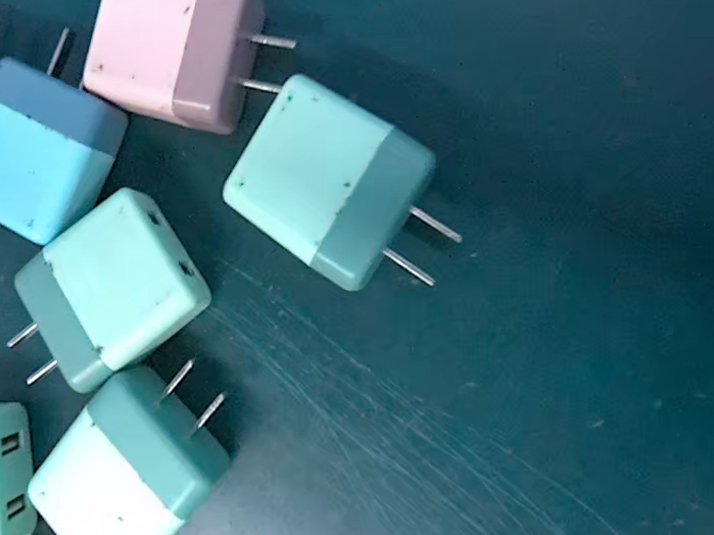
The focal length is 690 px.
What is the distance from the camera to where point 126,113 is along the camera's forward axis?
215 millimetres

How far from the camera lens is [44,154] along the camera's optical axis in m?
0.190

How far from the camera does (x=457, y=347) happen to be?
209 millimetres

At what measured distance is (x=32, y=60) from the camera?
0.218 meters

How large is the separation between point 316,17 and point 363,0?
1.5cm

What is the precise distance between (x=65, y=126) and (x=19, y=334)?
0.072 meters

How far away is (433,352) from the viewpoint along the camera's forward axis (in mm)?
209

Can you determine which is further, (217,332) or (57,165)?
(217,332)

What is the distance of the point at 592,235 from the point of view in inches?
8.21

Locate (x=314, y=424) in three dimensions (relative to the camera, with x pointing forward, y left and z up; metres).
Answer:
(0.210, 0.015, -0.043)

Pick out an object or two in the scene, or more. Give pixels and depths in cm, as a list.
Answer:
- loose plugs [38, 154]: 19.0 cm

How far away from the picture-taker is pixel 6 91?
191 mm

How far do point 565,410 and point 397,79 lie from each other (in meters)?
0.098

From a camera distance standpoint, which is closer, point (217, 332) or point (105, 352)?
point (105, 352)

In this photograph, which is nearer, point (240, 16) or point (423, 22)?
point (240, 16)

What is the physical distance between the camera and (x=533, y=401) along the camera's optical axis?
20.8 cm

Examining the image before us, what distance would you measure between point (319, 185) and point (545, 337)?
74 mm

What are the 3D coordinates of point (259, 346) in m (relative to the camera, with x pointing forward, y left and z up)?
(0.212, 0.032, -0.022)
